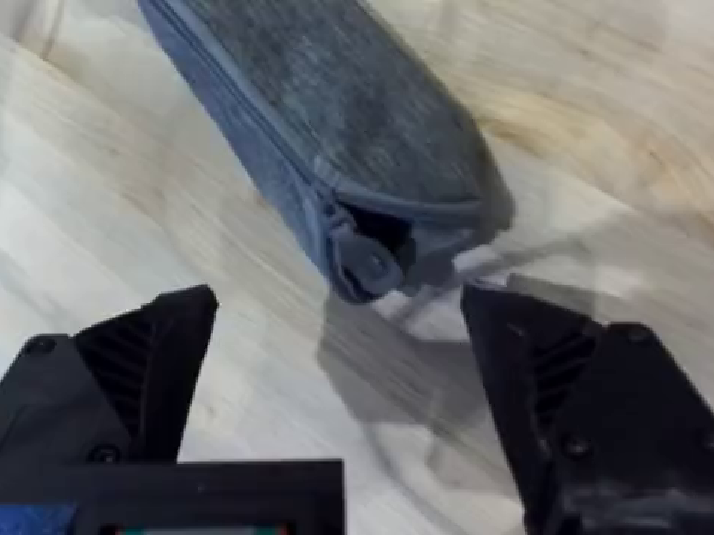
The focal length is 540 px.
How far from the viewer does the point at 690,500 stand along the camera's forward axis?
0.327 feet

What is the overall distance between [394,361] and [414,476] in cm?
5.7

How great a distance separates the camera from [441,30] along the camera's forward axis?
0.259 metres

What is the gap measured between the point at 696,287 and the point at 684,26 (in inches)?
4.16

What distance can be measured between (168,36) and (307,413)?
0.649ft

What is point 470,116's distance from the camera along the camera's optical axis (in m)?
0.254

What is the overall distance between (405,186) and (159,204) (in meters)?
0.188

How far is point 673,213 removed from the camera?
226 millimetres

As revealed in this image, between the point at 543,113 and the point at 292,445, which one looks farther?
the point at 292,445

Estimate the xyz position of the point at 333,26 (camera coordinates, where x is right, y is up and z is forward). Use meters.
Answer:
(-0.009, 0.098, 0.219)

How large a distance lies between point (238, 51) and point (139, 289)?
18.6 centimetres

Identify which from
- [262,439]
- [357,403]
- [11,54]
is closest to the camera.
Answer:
[357,403]

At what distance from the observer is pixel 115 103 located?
13.32 inches

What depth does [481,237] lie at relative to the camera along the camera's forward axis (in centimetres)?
25.6

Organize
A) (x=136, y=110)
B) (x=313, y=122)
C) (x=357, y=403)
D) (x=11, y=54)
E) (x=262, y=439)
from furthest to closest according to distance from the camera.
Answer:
(x=11, y=54) > (x=136, y=110) > (x=262, y=439) > (x=357, y=403) > (x=313, y=122)

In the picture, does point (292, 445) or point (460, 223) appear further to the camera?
point (292, 445)

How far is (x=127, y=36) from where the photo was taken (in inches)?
13.10

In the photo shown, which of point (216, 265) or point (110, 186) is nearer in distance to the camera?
point (216, 265)

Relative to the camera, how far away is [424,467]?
271mm

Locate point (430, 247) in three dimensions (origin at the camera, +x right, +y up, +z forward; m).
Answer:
(0.031, 0.009, 0.232)

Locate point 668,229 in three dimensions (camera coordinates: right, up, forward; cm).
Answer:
(12.7, 1.6, 22.7)

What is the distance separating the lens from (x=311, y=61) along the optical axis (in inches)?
8.32

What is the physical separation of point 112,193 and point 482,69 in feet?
0.779
